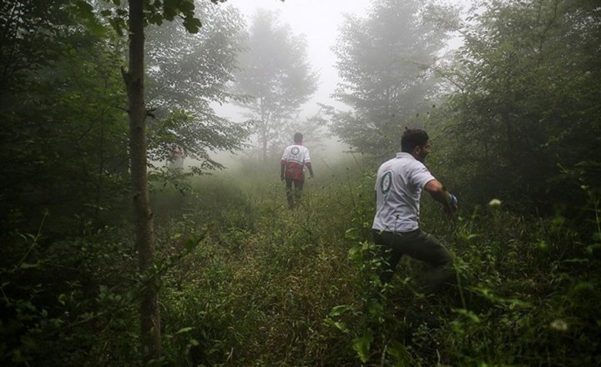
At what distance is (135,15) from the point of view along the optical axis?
6.05 ft

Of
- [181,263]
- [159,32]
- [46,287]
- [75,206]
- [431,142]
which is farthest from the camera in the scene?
[159,32]

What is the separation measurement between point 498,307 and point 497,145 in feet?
9.78

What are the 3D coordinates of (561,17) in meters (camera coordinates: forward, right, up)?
(4.71, 4.21, 2.68)

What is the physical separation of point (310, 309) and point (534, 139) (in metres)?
4.00

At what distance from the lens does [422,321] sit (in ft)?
9.09

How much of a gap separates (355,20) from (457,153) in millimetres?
9852

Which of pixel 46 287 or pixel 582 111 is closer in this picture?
pixel 46 287

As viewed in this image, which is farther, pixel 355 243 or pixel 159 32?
pixel 159 32

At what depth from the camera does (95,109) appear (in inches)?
125

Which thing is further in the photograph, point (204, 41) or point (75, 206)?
point (204, 41)

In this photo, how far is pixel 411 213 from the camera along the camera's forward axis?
2.96 metres

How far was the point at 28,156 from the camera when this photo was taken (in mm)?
2555

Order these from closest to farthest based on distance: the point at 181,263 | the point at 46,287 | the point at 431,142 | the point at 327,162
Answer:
the point at 46,287, the point at 181,263, the point at 431,142, the point at 327,162

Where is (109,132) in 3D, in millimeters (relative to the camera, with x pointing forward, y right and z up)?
(3398, -2220, 598)

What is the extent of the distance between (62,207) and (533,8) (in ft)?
24.3

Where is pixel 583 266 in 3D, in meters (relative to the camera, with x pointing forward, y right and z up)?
(2.92, 2.83, -0.83)

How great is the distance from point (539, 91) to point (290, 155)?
5.01 m

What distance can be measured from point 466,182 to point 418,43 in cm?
911

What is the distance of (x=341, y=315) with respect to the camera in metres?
2.99

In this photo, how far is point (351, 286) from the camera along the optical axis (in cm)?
334

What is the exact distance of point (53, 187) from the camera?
303 cm

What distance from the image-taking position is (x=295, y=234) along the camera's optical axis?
4637 mm
